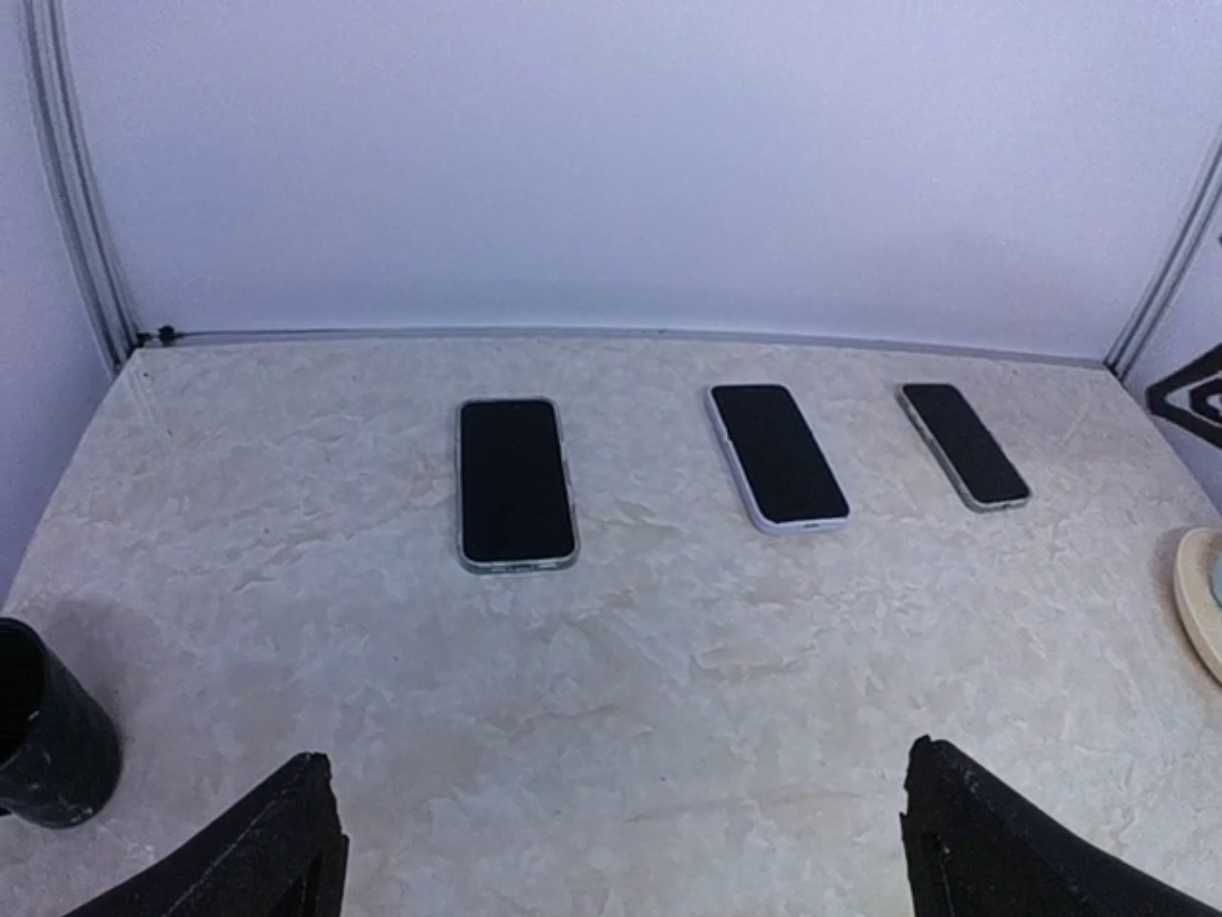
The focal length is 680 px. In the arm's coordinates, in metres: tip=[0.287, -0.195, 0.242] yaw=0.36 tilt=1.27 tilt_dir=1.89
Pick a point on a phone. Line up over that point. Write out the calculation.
Phone: pixel (791, 491)
Going straight down, the gripper lands: below the picture
Offset right in the picture ≈ 0.153 m
Offset up in the picture ≈ 0.287 m
Picture right, in the arm's axes = (cos(yaw), sin(yaw)) = (cos(0.36), sin(0.36)) = (0.936, 0.352)
Picture up, in the arm's axes = (-sin(yaw), cos(yaw)) = (-0.352, 0.936)
Move = offset right * picture right + offset up * picture up = 0.153 * (0.936, 0.352) + 0.287 * (-0.352, 0.936) = (0.042, 0.322) m
New position = tip + move = (0.287, -0.195) + (0.042, 0.322) = (0.329, 0.127) m
Distance to move = sqrt(0.042^2 + 0.322^2) = 0.325 m
Lined up before the move (within 0.02 m)? 0.325 >= 0.02, so no
